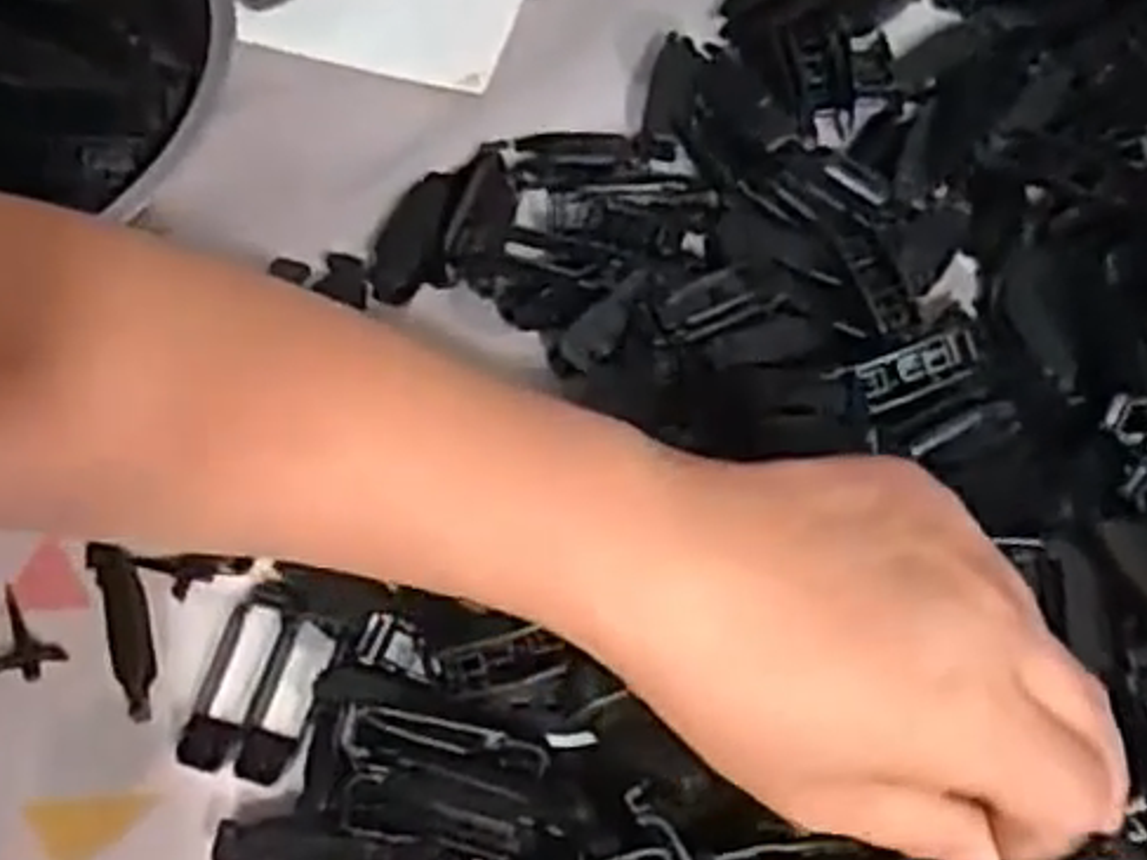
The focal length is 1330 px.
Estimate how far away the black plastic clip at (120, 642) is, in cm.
40.4
